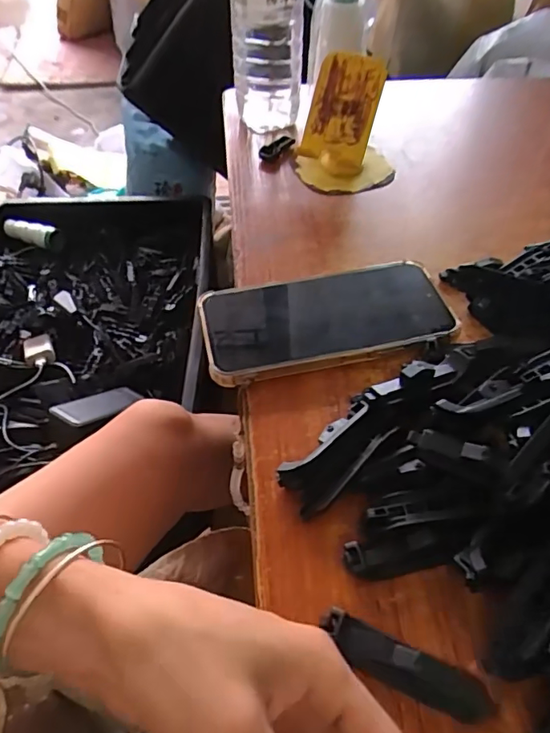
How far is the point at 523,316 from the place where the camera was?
0.354m

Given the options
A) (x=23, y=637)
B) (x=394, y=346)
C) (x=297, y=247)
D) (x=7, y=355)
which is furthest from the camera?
(x=7, y=355)

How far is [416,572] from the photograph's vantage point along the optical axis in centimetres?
26.3

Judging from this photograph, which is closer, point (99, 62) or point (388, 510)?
point (388, 510)

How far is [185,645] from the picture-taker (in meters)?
0.175

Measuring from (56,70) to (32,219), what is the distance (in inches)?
61.64

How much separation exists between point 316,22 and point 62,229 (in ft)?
2.121

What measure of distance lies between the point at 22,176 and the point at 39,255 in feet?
1.016

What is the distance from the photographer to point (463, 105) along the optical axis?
688mm

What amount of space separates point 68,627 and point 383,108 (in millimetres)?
691

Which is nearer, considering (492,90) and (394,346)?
(394,346)

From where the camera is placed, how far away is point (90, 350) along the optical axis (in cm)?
82.6

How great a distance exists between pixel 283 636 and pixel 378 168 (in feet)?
1.442

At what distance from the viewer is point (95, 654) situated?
191 mm

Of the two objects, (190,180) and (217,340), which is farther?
(190,180)

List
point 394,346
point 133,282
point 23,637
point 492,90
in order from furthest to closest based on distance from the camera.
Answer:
point 133,282 → point 492,90 → point 394,346 → point 23,637

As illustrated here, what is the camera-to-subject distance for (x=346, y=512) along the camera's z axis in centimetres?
28.0

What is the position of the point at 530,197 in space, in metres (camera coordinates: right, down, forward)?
(0.234, -0.155, 0.491)

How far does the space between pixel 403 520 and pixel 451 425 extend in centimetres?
5.6

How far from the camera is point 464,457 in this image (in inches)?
10.25

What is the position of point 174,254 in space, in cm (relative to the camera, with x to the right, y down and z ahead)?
(-18.5, -20.6, 98.5)

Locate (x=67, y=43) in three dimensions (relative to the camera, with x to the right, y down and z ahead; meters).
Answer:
(-0.921, -1.434, 2.379)

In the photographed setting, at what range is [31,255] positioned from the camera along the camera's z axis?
977 millimetres
